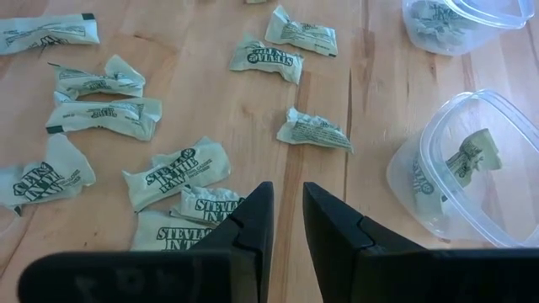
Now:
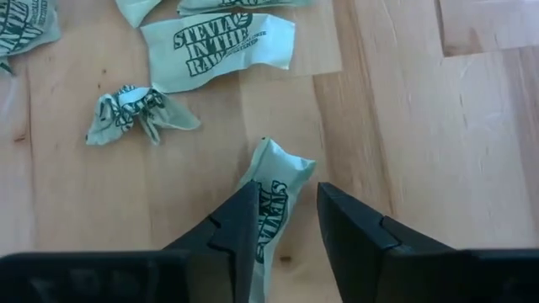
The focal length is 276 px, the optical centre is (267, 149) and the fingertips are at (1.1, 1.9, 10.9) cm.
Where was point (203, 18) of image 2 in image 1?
[186, 224]
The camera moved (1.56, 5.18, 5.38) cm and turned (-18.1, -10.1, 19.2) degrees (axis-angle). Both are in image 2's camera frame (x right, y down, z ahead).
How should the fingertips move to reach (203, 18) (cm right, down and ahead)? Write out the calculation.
In image 1: (186, 224)
Lens distortion: small
With the camera's turn undone = (186, 224) rotated by (18.1, 10.1, -19.2) degrees = (251, 148)
Disparity in y = 148 - 18 = 130 px
Pixels from centre = 148 - 149 = -1 px
Depth = (focal length * move down - pixels from centre * move ahead) / disparity = (276 * 5.18 - (-1) * 5.38) / 130 = (1429.68 - (-5.38)) / 130 = 1435.06 / 130 = 11.0 cm
Right of the camera = (x - centre x) * depth / focal length = (203 - 267) * 11.0 / 276 = -2.6 cm
Down from the camera = (y - centre y) * depth / focal length = (18 - 149) * 11.0 / 276 = -5.2 cm
From the fingertips = (right, down, depth) - fingertips = (-2.6, -5.2, 11.0) - (1.1, 1.9, 10.9) = (-3.7, -7.1, 0.1) cm
Is that point where the fingertips would close? no
